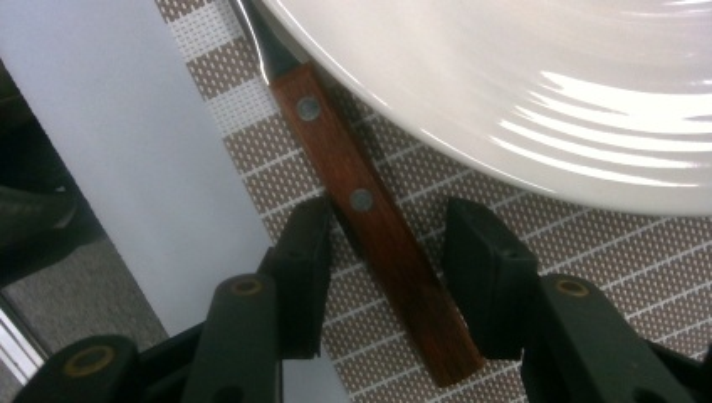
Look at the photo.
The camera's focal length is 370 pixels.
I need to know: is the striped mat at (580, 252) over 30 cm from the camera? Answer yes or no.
No
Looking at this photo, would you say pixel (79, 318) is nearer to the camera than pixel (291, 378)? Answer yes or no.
No
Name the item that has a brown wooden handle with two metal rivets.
A piece of cutlery
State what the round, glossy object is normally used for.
It is normally used for serving or holding food.
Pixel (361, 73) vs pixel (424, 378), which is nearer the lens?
Pixel (361, 73), it seems.
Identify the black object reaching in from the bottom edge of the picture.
It is the robot's gripper, with two black fingers.
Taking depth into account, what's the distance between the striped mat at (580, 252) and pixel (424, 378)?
It comes to 6.3 cm.
